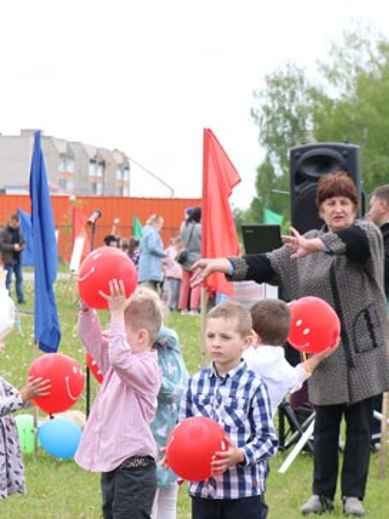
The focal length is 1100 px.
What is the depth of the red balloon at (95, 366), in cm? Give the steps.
Endpoints: (85, 352), (101, 383)
True size ≈ 17.8 cm
Size in the image = √((101 - 85)² + (383 - 352)²) = 35 px
Distance = focal length × true size / size in the image = 1100 × 17.8 / 35 = 559.4 cm
